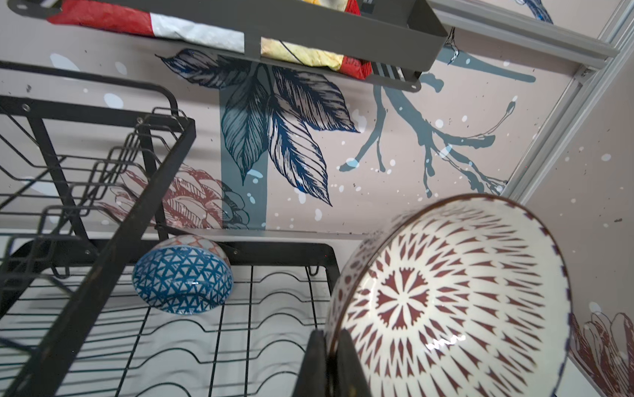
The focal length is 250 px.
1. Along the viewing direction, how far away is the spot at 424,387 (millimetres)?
134 mm
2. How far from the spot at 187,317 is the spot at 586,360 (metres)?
0.690 m
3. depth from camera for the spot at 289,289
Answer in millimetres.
403 mm
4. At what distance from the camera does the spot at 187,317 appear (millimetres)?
344 mm
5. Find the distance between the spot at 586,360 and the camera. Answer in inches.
17.4 in
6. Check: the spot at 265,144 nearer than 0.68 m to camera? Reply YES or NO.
YES
